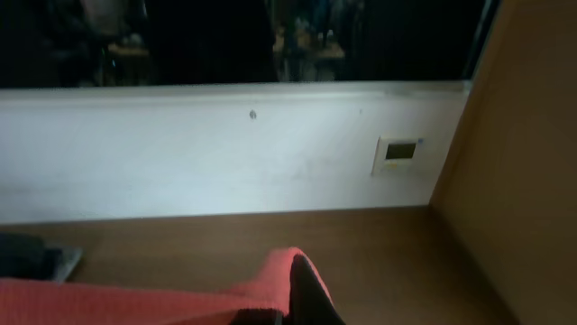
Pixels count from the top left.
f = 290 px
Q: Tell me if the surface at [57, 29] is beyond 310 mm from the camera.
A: Yes.
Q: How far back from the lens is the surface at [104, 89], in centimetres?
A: About 71.2 cm.
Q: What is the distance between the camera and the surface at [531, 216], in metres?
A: About 0.604 m.
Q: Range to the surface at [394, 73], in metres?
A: About 0.757 m.
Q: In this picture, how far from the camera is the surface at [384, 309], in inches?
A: About 26.0 in.
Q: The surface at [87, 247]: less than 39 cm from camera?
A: No.
